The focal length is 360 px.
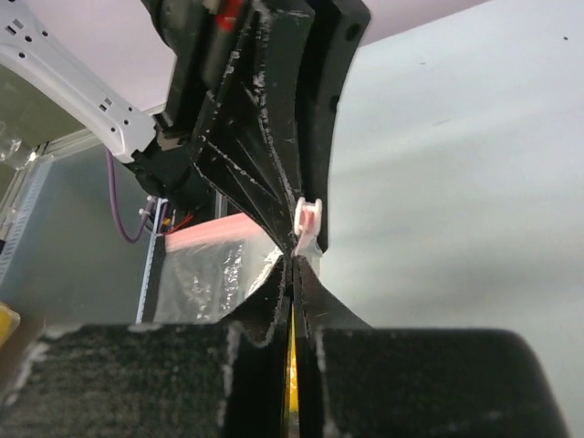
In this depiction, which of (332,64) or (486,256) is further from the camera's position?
(486,256)

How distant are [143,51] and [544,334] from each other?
2.628 ft

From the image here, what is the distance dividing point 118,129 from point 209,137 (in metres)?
0.328

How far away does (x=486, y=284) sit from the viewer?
0.381m

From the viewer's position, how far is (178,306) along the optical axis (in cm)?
51.0

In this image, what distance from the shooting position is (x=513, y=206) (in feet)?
1.360

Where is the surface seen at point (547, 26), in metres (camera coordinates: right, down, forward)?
(0.404, -0.304, 0.550)

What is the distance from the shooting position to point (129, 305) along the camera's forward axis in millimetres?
544

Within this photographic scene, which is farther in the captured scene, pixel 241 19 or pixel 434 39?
pixel 434 39

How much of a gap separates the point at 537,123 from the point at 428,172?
154 mm

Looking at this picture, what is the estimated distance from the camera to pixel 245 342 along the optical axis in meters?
0.039

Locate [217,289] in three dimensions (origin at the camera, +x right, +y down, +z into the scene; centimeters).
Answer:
(-10.4, 9.8, 49.5)

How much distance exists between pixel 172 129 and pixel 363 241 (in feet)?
1.057

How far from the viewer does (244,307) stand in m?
0.090

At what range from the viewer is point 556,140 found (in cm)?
44.0

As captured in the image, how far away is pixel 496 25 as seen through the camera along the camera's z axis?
1.930 feet

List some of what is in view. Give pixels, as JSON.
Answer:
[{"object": "pink slider", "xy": [309, 219]}]

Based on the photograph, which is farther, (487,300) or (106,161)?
(106,161)
